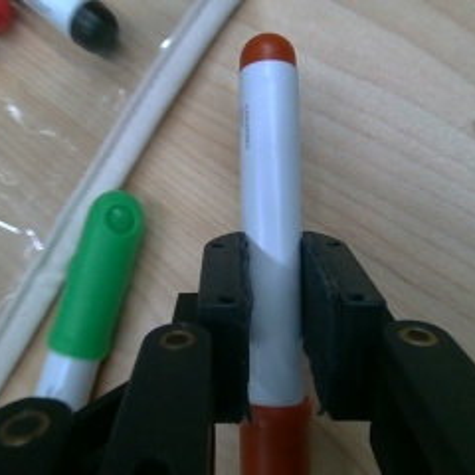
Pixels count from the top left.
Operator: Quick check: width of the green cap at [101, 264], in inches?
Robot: 0.7in.
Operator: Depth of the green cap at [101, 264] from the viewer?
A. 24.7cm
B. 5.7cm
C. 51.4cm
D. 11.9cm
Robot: D.
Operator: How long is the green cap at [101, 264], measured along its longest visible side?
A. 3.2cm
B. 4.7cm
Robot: B.
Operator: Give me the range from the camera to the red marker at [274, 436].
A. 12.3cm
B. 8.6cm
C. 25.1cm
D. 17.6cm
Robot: B.
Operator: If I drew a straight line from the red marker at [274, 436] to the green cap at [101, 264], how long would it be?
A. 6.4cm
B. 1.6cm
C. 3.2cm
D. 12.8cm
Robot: A.
